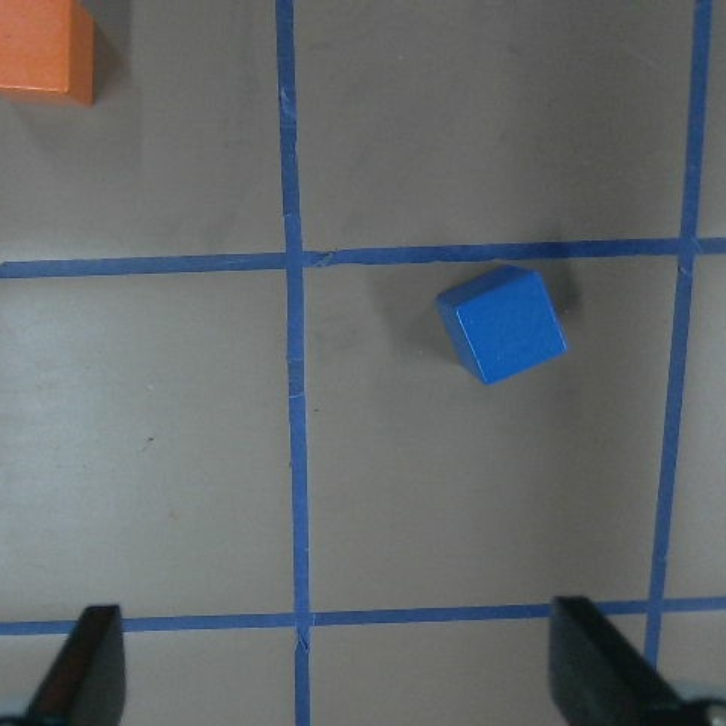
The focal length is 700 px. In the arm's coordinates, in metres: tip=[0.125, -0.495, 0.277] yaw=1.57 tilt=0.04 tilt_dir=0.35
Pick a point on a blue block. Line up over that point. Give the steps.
Blue block: pixel (499, 316)
Where the gripper would land: (297, 396)
Error right in the picture ~ 0.108 m
Error up in the picture ~ 0.051 m
Picture right, in the arm's axes = (cos(yaw), sin(yaw)) = (cos(1.57), sin(1.57)) = (0.001, 1.000)
Picture up, in the arm's axes = (-sin(yaw), cos(yaw)) = (-1.000, 0.001)
Move = error right * picture right + error up * picture up = 0.108 * (0.001, 1.000) + 0.051 * (-1.000, 0.001) = (-0.051, 0.108) m
Target = tip + move = (0.125, -0.495) + (-0.051, 0.108) = (0.074, -0.387) m
Distance to move = sqrt((-0.051)**2 + 0.108**2) = 0.119 m
Already lined up (within 0.02 m)? 0.119 >= 0.02, so no
